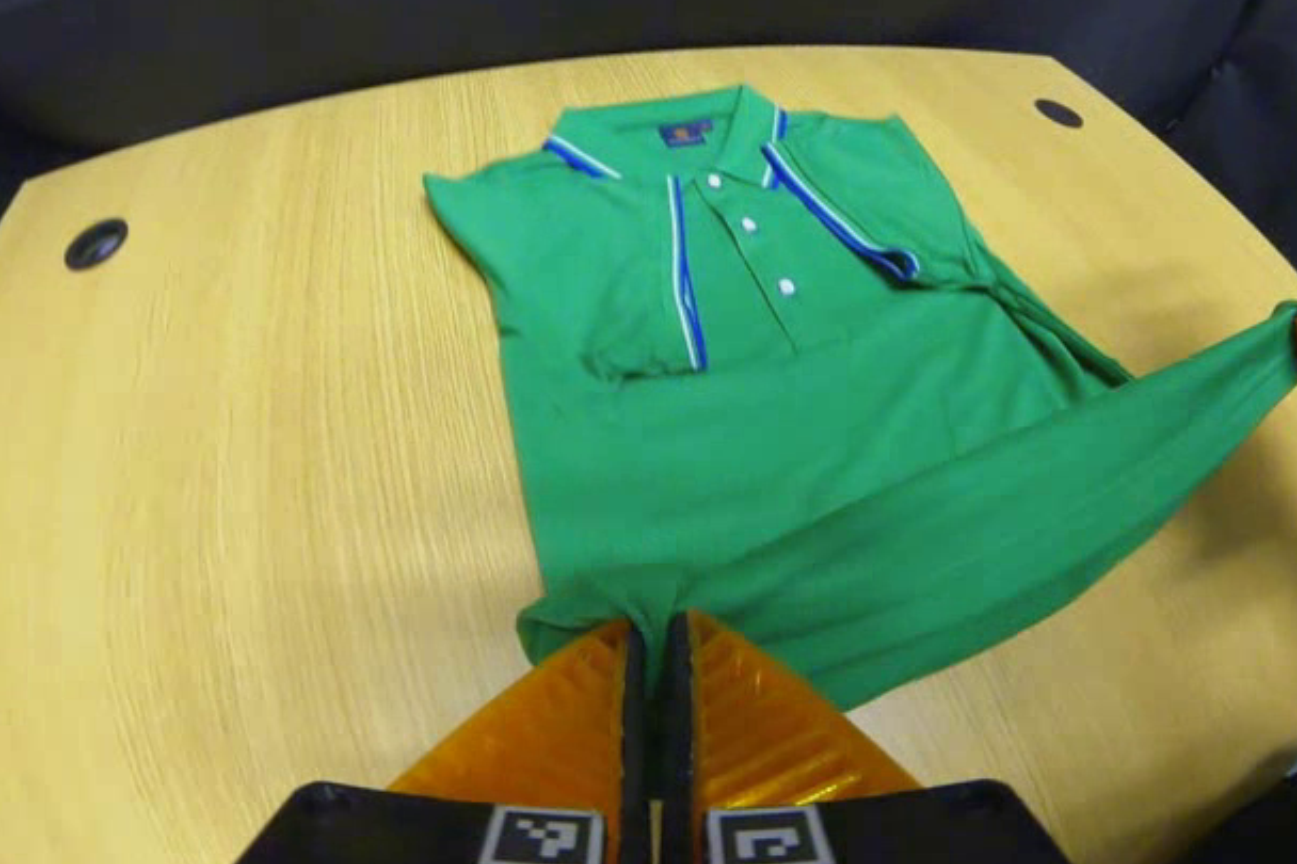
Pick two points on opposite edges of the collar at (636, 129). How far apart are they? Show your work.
Real span ≈ 15.2 cm
Endpoints: (556, 126), (778, 135)
Span in the image = sqrt((778 - 556)^2 + (135 - 126)^2) = 222 px
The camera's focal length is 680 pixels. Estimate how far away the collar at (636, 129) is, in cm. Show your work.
Depth = focal length * real span / span in the image = 680 * 15.2 / 222 = 46.6 cm
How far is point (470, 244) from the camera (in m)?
0.351
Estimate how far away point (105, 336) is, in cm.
29.6
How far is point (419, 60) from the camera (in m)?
0.479
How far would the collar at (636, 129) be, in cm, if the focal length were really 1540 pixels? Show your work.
Depth = focal length * real span / span in the image = 1540 * 15.2 / 222 = 105.4 cm
